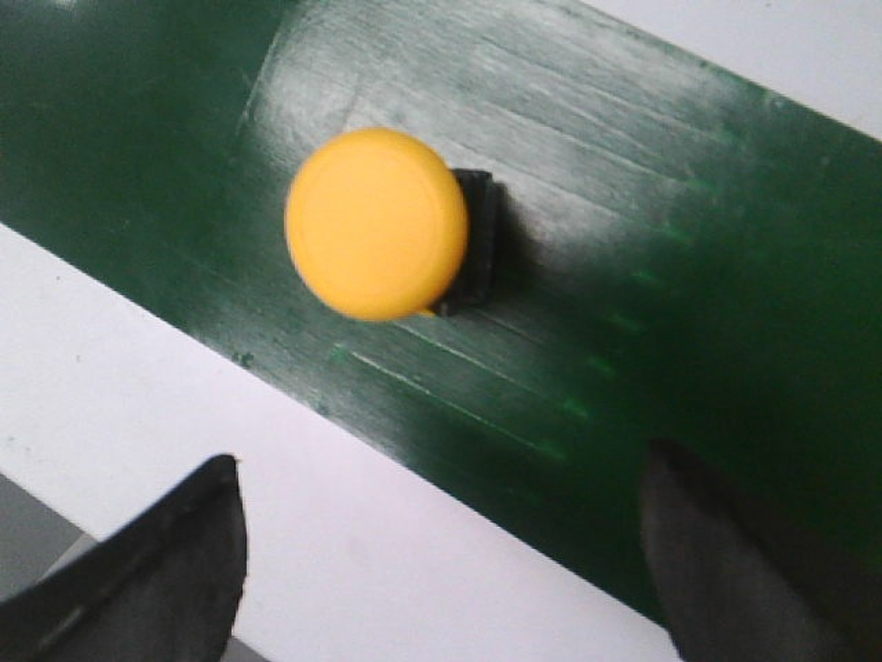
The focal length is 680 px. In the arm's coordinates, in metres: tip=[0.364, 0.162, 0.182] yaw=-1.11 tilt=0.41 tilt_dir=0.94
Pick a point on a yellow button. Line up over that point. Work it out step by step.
Yellow button: at (375, 213)
Spot straight below the gripper: (511, 418)
Offset right in the picture ~ -0.017 m
Offset up in the picture ~ 0.053 m
Picture right, in the arm's axes = (cos(yaw), sin(yaw)) = (cos(-1.11), sin(-1.11)) = (0.445, -0.896)
Picture up, in the arm's axes = (-sin(yaw), cos(yaw)) = (0.896, 0.445)
Move = offset right * picture right + offset up * picture up = -0.017 * (0.445, -0.896) + 0.053 * (0.896, 0.445) = (0.040, 0.039) m
New position = tip + move = (0.364, 0.162) + (0.040, 0.039) = (0.404, 0.201) m
Length of the move = sqrt(0.040**2 + 0.039**2) = 0.056 m
Lined up already (within 0.02 m)? 0.056 >= 0.02, so no
